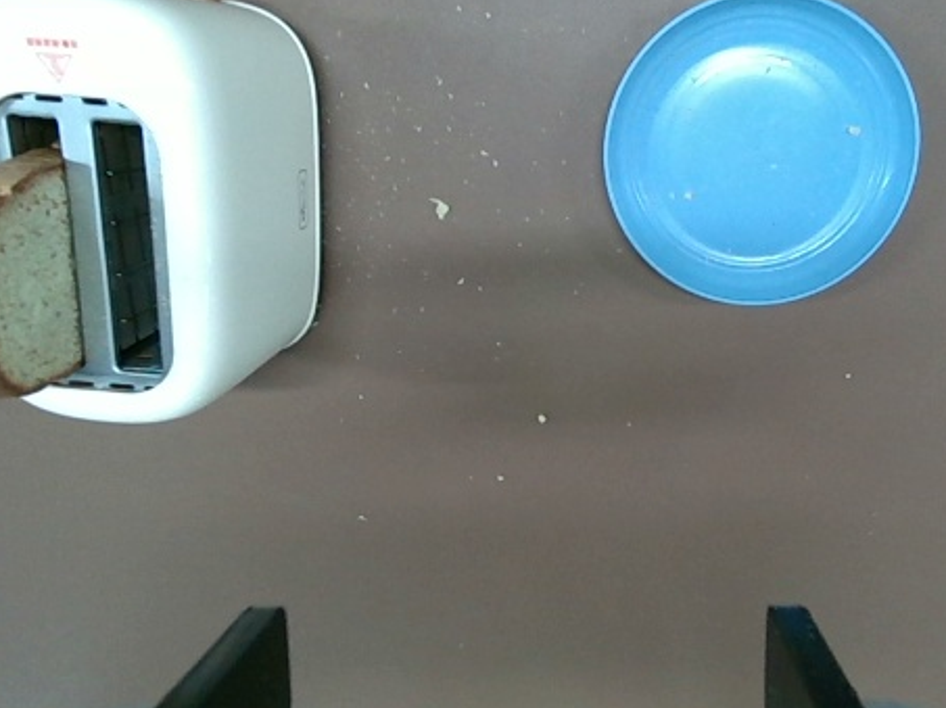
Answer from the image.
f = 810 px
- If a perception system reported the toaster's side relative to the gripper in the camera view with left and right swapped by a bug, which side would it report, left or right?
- right
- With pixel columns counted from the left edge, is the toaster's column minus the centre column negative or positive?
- negative
